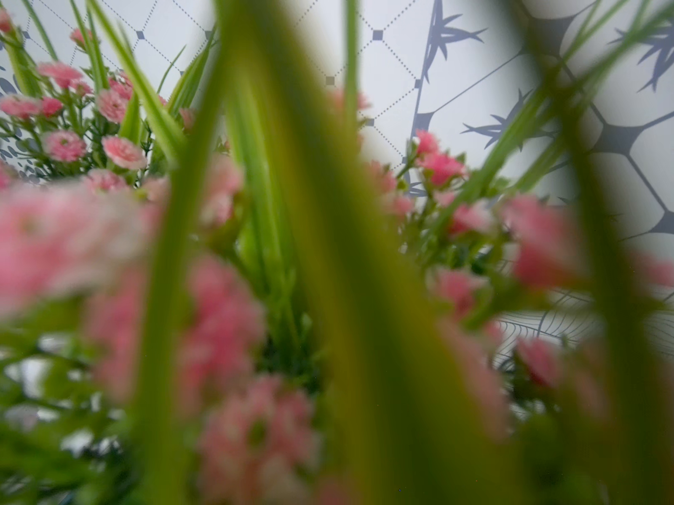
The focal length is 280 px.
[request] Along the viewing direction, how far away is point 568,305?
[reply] 76 mm
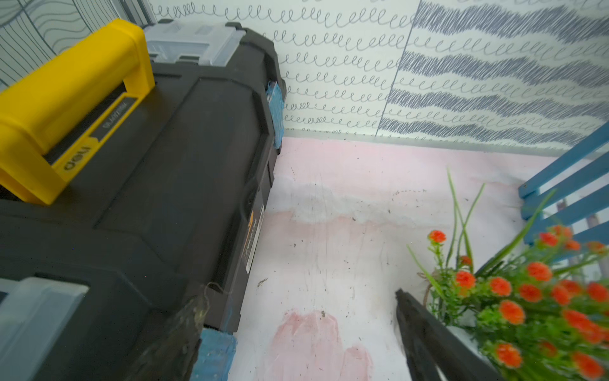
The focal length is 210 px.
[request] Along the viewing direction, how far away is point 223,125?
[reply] 176 mm
